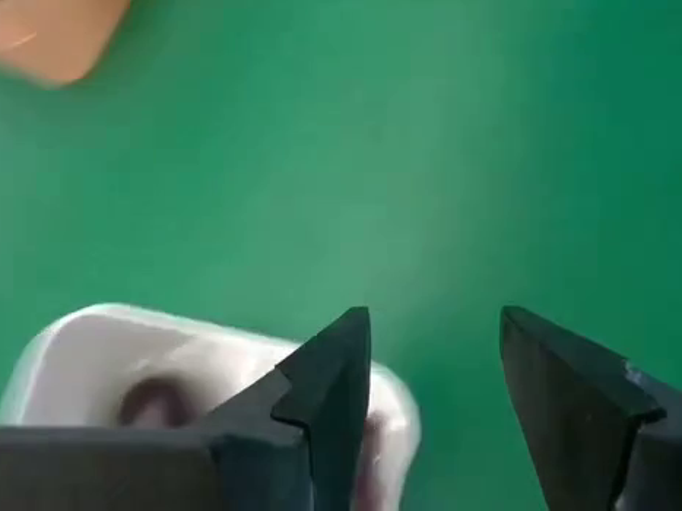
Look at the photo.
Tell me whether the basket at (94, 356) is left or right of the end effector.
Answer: left
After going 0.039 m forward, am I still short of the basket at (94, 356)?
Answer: Yes
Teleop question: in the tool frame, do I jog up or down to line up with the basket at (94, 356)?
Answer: Down
